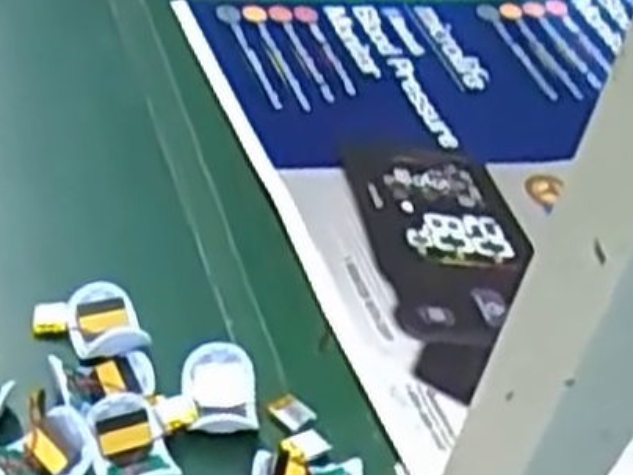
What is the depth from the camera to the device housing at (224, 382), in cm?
48.1
